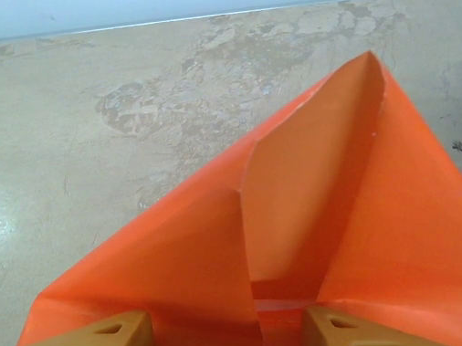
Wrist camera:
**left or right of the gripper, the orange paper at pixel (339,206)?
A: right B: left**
A

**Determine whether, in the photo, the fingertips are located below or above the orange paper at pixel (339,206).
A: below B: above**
A

